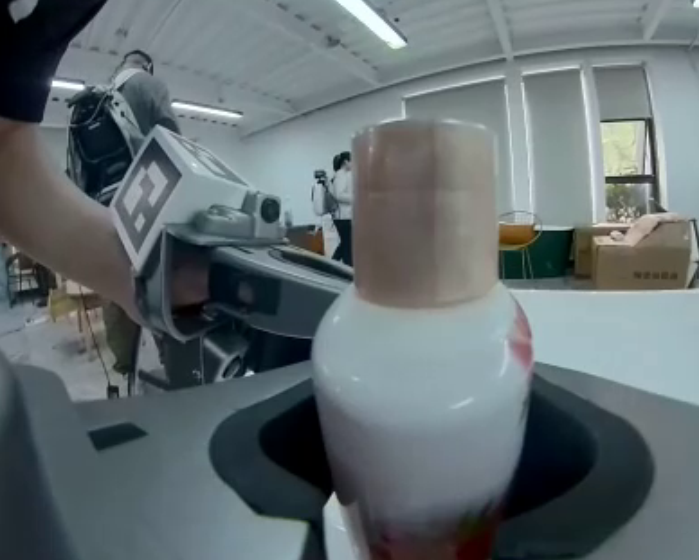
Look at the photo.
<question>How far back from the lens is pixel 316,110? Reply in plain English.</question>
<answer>Pixel 316,110 lies at roughly 492 centimeters from the camera.</answer>
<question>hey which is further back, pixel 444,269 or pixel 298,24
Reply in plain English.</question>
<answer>Depth comparison of pixel 444,269 and pixel 298,24: the farther is pixel 298,24.</answer>
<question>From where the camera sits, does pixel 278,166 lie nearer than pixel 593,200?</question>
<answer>No</answer>
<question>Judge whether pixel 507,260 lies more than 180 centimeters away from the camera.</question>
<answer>Yes</answer>
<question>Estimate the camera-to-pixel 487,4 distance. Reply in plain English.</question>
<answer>The z-distance from the camera to pixel 487,4 is 183 centimeters.</answer>
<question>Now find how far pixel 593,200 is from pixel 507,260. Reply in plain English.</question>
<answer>From pixel 507,260 to pixel 593,200 it is 155 centimeters.</answer>
